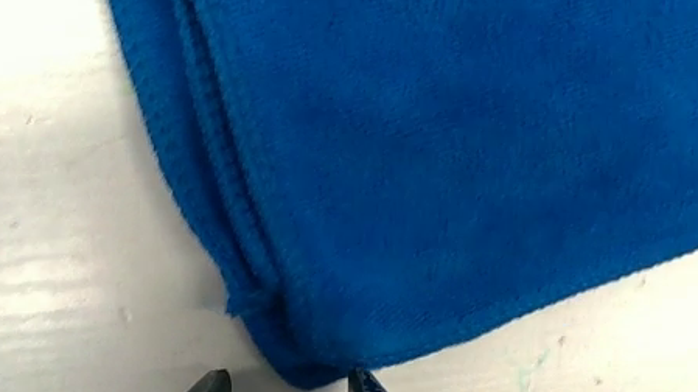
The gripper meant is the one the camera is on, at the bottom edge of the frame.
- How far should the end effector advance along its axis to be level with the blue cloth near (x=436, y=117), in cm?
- Only counting the approach direction, the blue cloth near (x=436, y=117) is forward of the fingertip plane by 4.0 cm.
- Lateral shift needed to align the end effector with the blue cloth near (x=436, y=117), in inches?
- To line the gripper up with the blue cloth near (x=436, y=117), it needs to move 1.4 in to the right.
